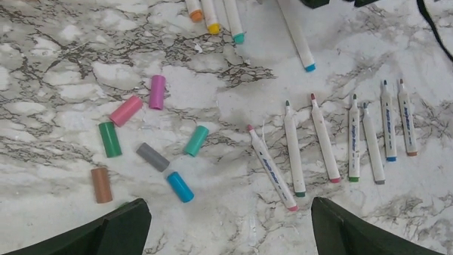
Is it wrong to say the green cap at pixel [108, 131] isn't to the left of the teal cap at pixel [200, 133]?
yes
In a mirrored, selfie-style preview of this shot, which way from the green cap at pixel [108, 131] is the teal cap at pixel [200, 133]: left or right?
left
